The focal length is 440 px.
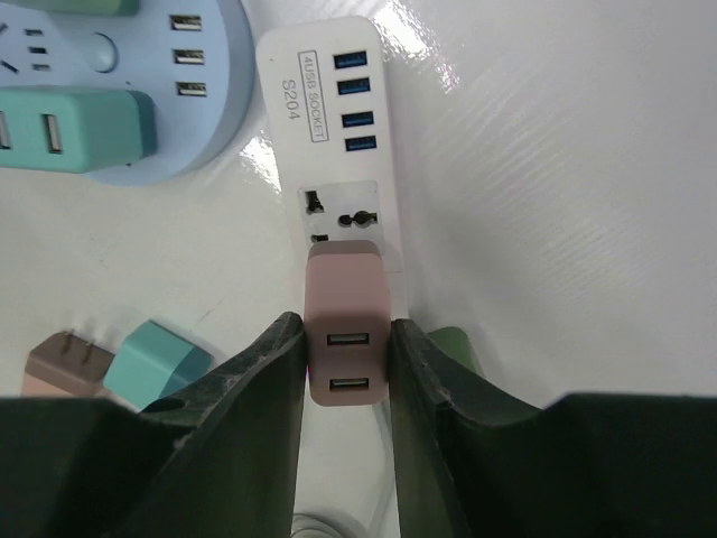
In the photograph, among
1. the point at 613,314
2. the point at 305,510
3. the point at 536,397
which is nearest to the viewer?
the point at 305,510

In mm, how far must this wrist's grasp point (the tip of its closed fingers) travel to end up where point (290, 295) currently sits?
97

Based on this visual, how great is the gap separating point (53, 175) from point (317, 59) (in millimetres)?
159

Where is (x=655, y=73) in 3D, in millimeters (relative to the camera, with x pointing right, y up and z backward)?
(125, 80, -182)

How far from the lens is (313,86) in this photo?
0.169m

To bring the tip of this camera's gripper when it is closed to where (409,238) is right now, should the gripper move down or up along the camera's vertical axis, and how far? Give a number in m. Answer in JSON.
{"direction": "up", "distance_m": 0.032}

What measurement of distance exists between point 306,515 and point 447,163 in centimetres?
17.2

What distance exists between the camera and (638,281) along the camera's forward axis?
217mm

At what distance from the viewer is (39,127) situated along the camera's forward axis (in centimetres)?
14.1

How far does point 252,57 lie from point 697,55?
0.185 metres

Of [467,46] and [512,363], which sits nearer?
[467,46]

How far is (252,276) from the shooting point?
0.781 ft

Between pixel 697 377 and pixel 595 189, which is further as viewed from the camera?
pixel 697 377

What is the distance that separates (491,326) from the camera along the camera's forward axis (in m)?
0.236

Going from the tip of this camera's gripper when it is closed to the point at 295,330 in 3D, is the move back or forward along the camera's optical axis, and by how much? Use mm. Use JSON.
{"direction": "back", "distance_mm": 22}

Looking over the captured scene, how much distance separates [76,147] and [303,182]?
3.19 inches

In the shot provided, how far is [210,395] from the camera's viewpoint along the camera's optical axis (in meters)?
0.072

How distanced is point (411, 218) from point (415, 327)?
0.096 m

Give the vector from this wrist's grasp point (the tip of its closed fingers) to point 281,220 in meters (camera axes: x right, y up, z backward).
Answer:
(-0.035, 0.042, -0.075)

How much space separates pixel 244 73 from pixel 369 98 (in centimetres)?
5.8

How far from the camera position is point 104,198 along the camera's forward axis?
0.752 ft

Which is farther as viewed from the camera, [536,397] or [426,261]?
[536,397]

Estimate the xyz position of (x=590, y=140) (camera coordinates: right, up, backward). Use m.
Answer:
(0.105, 0.056, -0.194)

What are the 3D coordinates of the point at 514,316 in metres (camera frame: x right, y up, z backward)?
(0.084, -0.027, -0.232)

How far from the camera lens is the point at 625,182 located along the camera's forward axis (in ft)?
0.655

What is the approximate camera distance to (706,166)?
194 millimetres

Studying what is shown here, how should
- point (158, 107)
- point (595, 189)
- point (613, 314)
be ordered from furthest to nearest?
point (613, 314) > point (595, 189) > point (158, 107)
